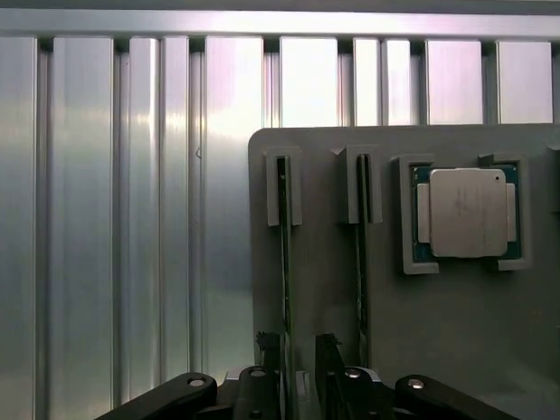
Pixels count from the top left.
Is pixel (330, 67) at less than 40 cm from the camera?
Yes
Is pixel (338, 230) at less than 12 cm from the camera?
No
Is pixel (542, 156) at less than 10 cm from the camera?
No
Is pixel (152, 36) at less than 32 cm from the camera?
Yes
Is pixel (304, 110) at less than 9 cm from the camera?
No
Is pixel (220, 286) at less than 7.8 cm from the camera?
No
